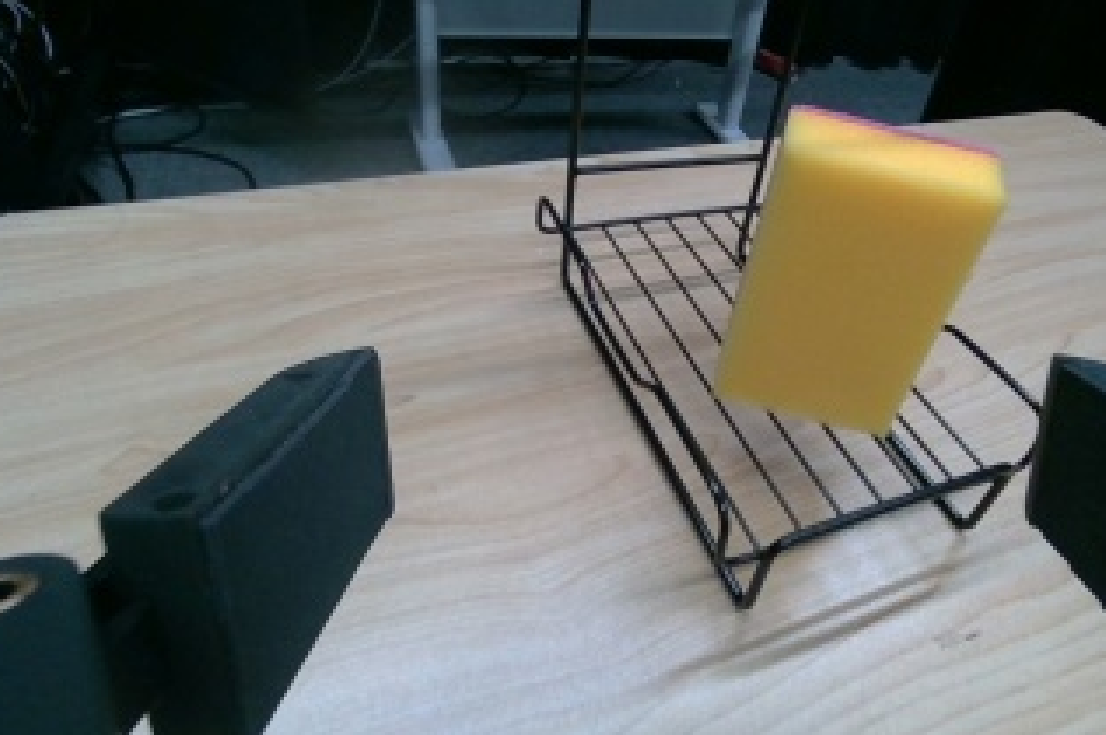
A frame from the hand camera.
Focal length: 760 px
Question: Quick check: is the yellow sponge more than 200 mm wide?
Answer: No

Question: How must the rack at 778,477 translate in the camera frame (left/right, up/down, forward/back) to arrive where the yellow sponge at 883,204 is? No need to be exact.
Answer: Right 15 mm, up 98 mm and back 88 mm

